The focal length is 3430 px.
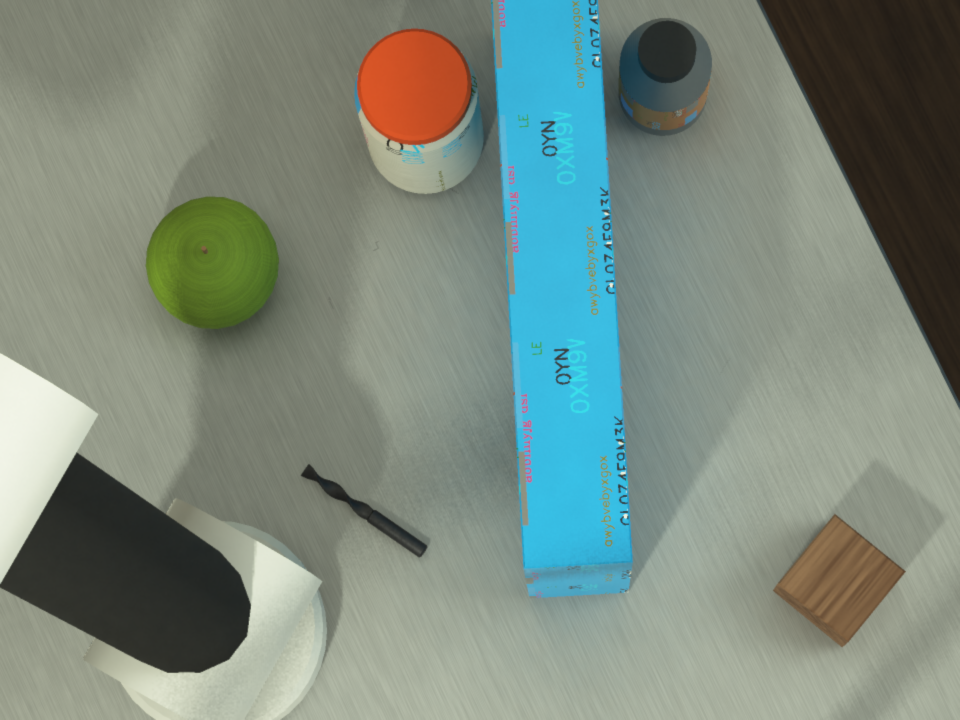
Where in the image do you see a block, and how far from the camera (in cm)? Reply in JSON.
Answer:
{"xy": [839, 580], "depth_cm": 177.2}

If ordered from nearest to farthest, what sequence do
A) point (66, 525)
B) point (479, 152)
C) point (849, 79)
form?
1. point (66, 525)
2. point (479, 152)
3. point (849, 79)

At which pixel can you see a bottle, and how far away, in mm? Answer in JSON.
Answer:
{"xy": [664, 76], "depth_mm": 1761}

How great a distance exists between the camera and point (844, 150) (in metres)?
2.544

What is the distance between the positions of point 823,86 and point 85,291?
0.856m

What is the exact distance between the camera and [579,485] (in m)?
1.650

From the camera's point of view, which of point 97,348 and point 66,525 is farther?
point 97,348

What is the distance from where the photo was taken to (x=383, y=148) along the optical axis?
176.0 centimetres

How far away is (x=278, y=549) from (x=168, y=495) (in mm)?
79

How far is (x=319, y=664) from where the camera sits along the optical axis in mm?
1805

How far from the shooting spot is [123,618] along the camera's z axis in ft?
5.071

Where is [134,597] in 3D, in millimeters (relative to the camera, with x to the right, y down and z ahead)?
(-154, 106, 1530)

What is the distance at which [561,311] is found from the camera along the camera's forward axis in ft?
5.454

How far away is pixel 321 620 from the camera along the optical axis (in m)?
1.793

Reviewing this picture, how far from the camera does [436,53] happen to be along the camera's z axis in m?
1.733

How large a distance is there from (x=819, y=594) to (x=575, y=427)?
0.642 ft

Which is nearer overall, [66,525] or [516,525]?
[66,525]

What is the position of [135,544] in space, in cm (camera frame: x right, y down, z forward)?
(-15.1, 8.1, 150.3)

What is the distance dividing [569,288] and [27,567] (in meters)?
0.361
